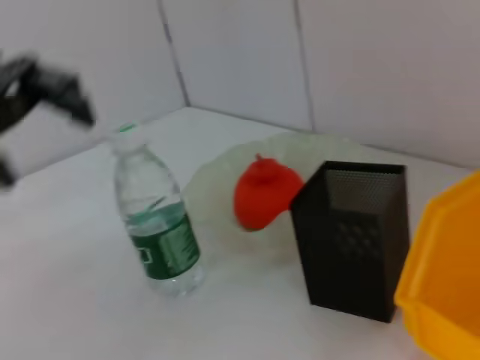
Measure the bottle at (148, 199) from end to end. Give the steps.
True span ≈ 17.7 cm
Opposite edges: (124, 126), (181, 295)
Span in pixels = √((181 - 124)² + (295 - 126)²) = 178 px
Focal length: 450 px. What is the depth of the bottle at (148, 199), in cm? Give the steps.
Depth = focal length · true span / span in pixels = 450 · 17.7 / 178 = 44.7 cm
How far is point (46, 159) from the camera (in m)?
0.891
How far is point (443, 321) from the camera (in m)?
0.285
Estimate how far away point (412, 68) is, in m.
0.542
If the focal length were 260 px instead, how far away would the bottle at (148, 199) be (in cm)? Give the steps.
Depth = focal length · true span / span in pixels = 260 · 17.7 / 178 = 25.9 cm
